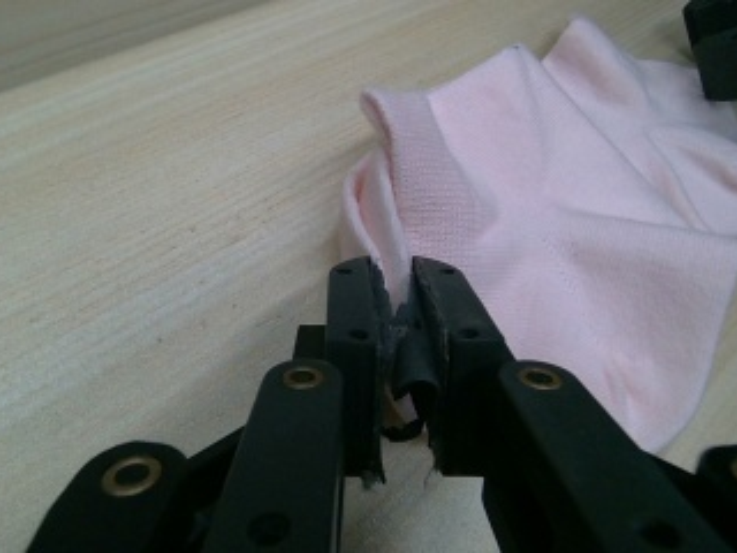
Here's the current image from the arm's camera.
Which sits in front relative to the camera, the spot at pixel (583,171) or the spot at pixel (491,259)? the spot at pixel (491,259)
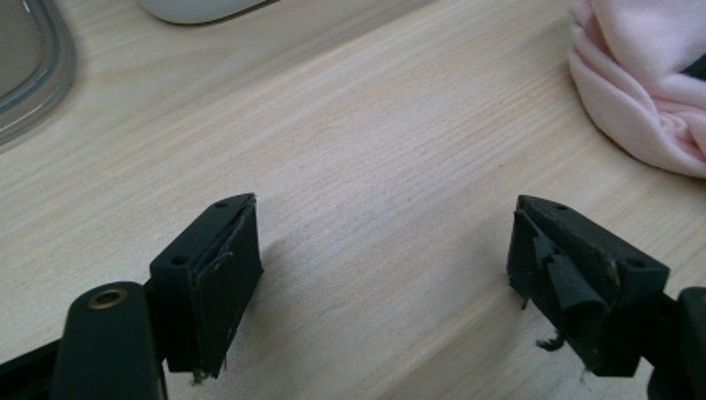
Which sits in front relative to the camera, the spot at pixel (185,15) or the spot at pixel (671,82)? the spot at pixel (671,82)
